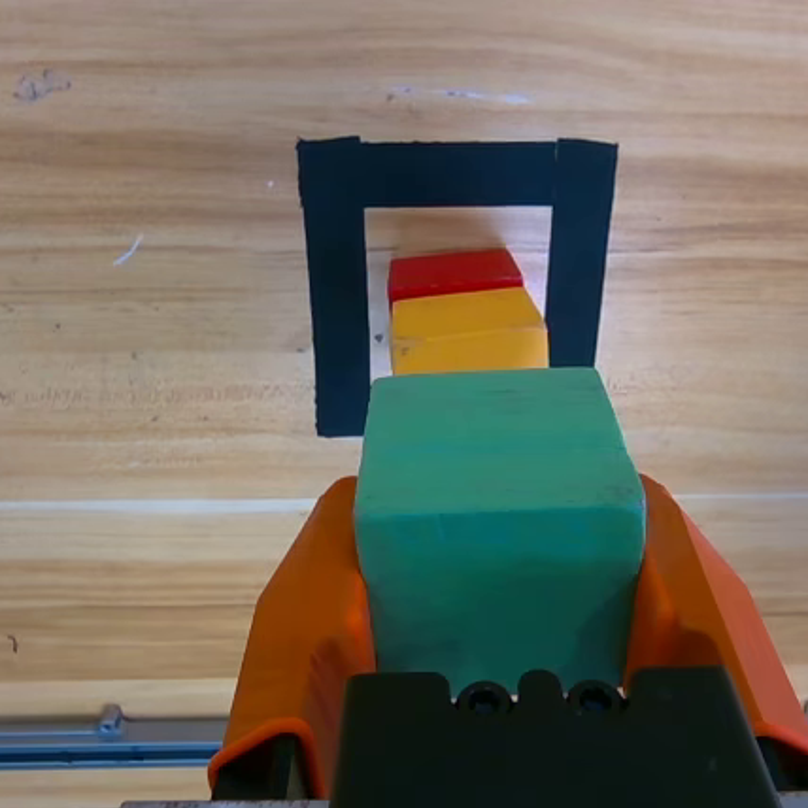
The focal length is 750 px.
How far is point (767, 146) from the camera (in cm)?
24.0
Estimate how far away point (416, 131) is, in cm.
23.4
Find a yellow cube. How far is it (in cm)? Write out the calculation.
Position in the image: (465, 331)
Edge pixels: (392, 336), (544, 326)
Size in the image = sqrt((544 - 392)^2 + (336 - 326)^2) = 152 px
Real size ≈ 3.8 cm
Distance from the camera = focal length * real size / size in the image = 750 * 3.8 / 152 = 18.8 cm
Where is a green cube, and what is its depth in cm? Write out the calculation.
Position in the image: (503, 505)
Edge pixels: (358, 537), (644, 524)
Size in the image = sqrt((644 - 358)^2 + (537 - 524)^2) = 286 px
Real size ≈ 4.1 cm
Distance from the camera = focal length * real size / size in the image = 750 * 4.1 / 286 = 10.8 cm
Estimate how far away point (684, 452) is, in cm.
28.9
